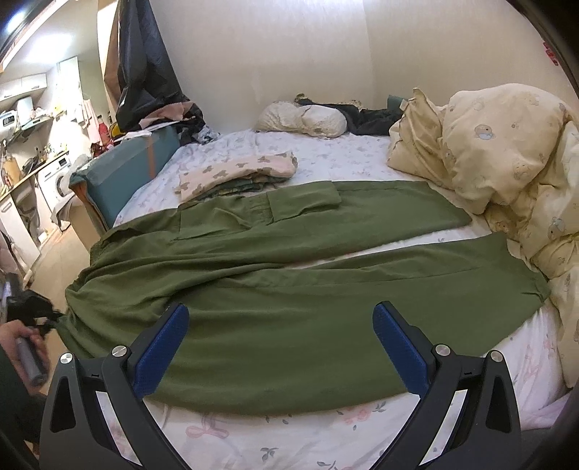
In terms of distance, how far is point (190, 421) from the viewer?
0.595 feet

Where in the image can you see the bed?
(326, 430)

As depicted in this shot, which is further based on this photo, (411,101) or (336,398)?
(411,101)

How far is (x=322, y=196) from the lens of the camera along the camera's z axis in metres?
0.50

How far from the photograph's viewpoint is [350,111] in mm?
1124

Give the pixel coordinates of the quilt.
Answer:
(506, 156)

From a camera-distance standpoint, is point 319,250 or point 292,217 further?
point 292,217

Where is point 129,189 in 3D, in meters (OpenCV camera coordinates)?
(-0.512, -0.170, 0.611)

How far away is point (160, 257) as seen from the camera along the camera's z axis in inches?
15.05

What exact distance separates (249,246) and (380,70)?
5.580ft

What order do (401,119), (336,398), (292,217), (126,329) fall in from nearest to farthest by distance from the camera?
1. (336,398)
2. (126,329)
3. (292,217)
4. (401,119)

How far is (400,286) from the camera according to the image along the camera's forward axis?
0.30m

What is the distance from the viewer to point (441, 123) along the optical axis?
0.47 meters

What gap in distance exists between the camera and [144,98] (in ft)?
2.88

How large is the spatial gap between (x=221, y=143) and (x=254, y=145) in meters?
0.26

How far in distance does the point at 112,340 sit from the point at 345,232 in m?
0.45

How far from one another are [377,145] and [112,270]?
3.516 ft

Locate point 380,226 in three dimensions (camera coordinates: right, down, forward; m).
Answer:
(0.199, -0.028, 0.418)

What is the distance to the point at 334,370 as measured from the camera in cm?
22.1
